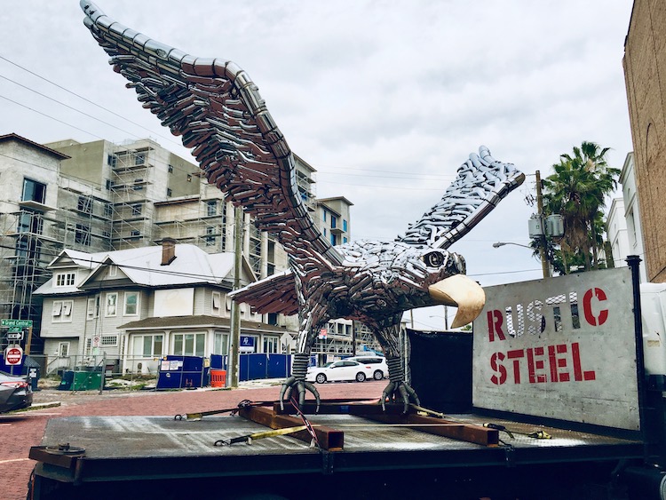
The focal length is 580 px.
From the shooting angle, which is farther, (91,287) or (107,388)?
(91,287)

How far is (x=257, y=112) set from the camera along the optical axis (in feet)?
15.8

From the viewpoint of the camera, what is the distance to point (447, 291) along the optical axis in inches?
193

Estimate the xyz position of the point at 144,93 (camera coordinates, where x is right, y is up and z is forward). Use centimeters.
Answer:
(-174, 144, 539)

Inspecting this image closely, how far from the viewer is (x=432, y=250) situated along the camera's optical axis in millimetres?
5422

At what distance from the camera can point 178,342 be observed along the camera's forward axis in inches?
1277

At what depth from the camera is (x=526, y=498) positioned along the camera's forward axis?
380 centimetres

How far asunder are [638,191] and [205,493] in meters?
19.3

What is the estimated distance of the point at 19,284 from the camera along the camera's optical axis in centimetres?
3712

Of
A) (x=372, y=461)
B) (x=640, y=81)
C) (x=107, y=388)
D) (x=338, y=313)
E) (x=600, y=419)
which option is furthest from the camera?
(x=107, y=388)

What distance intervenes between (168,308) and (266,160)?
99.0 feet

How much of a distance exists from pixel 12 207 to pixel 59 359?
10.1 metres

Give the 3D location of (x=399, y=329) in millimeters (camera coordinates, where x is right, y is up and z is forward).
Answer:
(718, -867, 6328)

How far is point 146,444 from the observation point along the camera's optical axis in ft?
10.6

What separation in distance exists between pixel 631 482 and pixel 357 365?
24625 mm

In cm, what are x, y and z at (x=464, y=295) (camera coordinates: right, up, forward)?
(106, -37, 470)

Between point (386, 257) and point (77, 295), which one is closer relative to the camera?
point (386, 257)

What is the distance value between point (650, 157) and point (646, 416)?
15065mm

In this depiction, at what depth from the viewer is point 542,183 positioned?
58.8 ft

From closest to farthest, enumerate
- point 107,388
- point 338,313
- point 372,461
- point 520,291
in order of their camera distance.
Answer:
point 372,461, point 520,291, point 338,313, point 107,388

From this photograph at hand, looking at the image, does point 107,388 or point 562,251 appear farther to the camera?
point 107,388

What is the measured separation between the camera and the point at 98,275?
35.0 metres

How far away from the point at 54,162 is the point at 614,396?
41416mm
